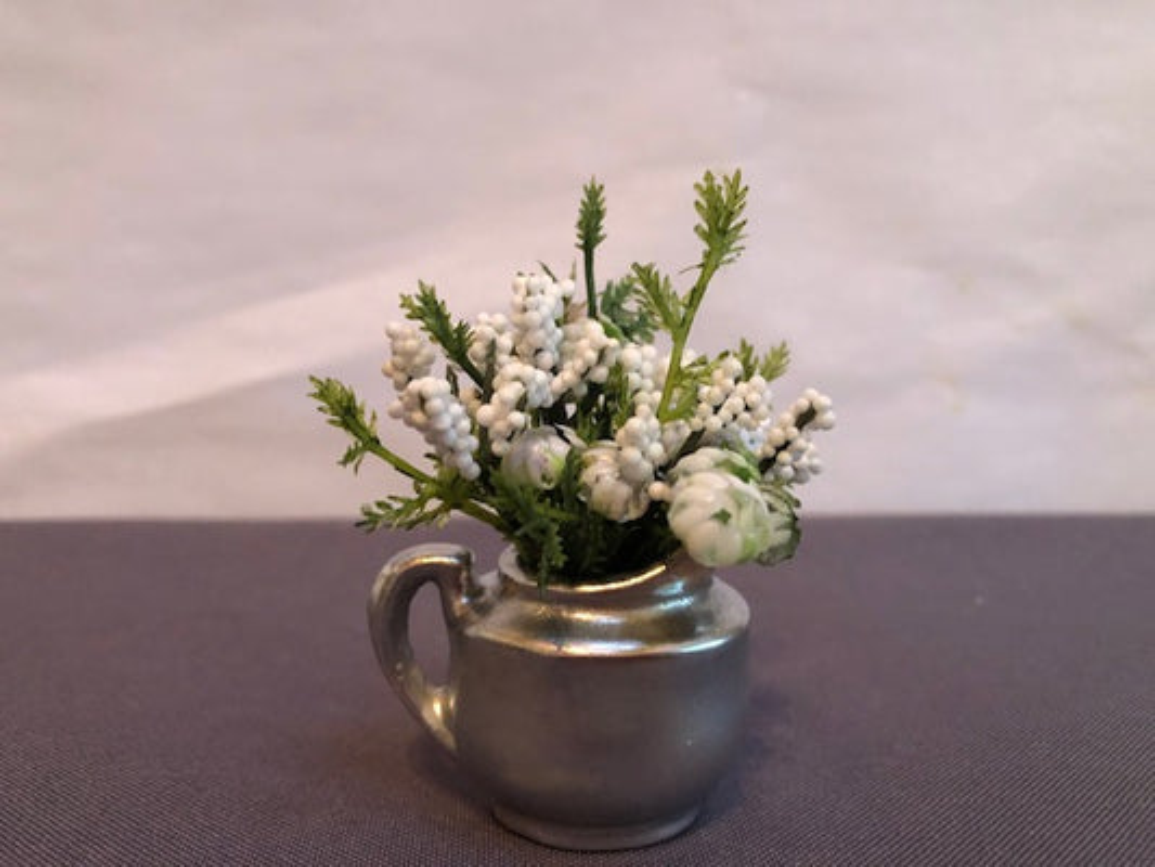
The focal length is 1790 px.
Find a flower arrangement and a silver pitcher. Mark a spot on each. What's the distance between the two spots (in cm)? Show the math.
Flower arrangement: at (597, 415), depth ≈ 12.6 cm
Silver pitcher: at (577, 692), depth ≈ 11.8 cm
Offset across the image ≈ 1.8 cm
Depth offset = 12.6 − 11.8 = 0.8 cm
Total distance = √(offset across the image² + depth offset²) = √(1.8² + 0.8²) = 2.0 cm
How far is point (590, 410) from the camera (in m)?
0.125
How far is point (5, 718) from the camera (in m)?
0.145
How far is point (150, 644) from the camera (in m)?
0.164
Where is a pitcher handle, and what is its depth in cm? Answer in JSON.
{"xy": [397, 627], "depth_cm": 13.0}
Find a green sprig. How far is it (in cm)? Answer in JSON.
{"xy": [714, 256], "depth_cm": 12.0}
